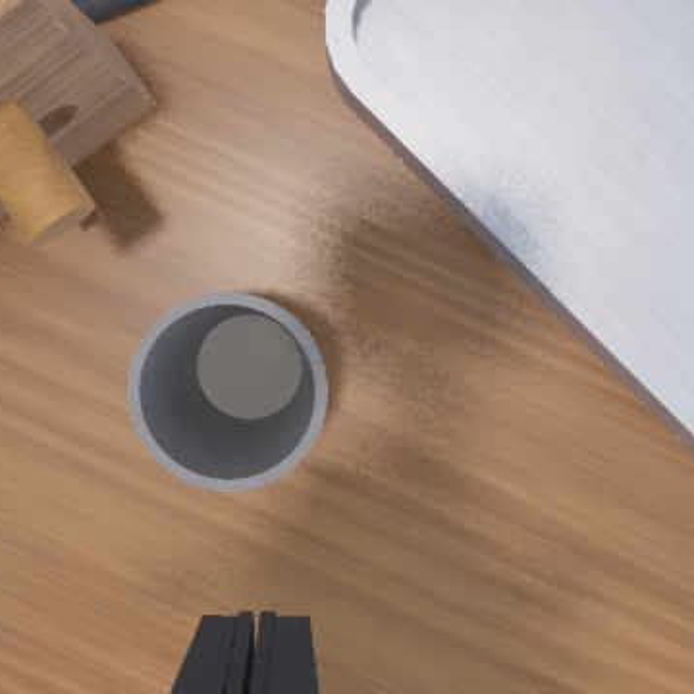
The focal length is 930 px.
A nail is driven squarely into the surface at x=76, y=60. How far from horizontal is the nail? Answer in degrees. 0
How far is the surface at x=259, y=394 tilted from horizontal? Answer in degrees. 0
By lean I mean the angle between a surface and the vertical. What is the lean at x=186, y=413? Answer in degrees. 7
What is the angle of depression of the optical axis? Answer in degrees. 85
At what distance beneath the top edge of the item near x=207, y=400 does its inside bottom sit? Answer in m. 0.051
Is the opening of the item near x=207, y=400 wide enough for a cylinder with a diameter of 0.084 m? No.
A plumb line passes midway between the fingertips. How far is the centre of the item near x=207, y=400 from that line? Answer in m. 0.030
